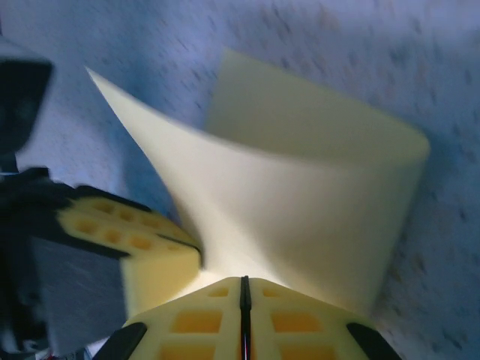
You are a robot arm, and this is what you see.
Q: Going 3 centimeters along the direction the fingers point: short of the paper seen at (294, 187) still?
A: No.
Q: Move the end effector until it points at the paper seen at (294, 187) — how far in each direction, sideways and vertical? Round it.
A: 1 centimeter right / 3 centimeters up.
